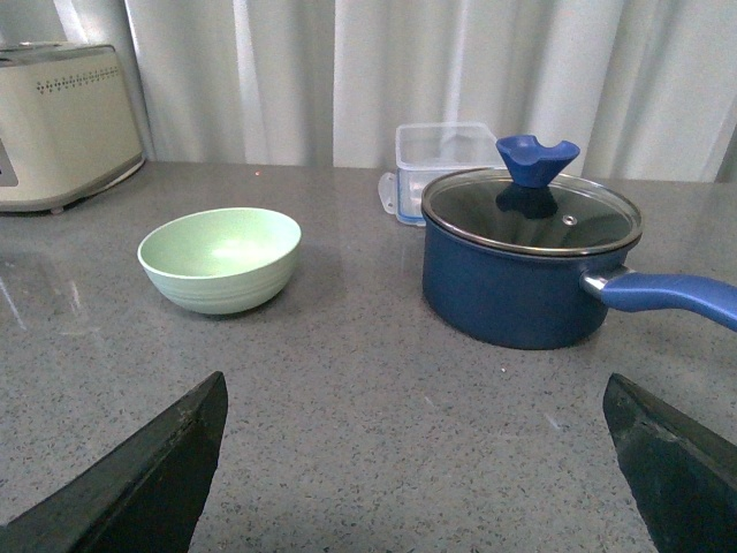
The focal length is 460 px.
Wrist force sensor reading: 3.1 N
### Say the depth of the green bowl @ (220, 259). Use cm. No need to be exact. Don't use digits.
Forty-three centimetres

### Along the viewing direction, how far away is the dark navy pot @ (530, 259) (cm)? No need to be exact. Don't use digits.
Twenty-nine centimetres

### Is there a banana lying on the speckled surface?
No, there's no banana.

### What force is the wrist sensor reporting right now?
3.1 N

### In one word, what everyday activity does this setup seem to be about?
Cooking

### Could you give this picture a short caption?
Robot gripper facing kitchenware on a speckled counter

